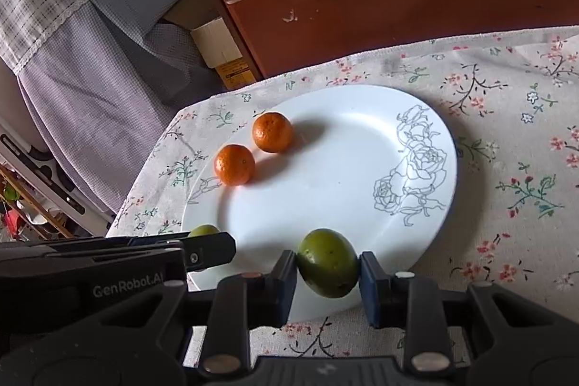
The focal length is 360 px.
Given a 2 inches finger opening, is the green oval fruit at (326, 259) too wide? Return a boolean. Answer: False
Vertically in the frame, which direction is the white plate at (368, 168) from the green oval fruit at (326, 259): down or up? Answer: up
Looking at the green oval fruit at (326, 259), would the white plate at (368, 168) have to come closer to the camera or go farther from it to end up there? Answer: closer
